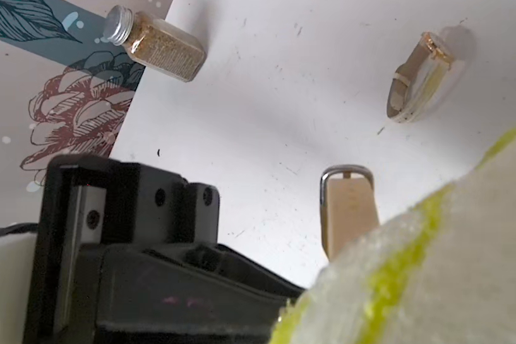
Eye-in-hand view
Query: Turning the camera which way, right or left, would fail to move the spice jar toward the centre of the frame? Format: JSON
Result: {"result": "right"}
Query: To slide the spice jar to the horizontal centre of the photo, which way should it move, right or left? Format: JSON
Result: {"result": "right"}
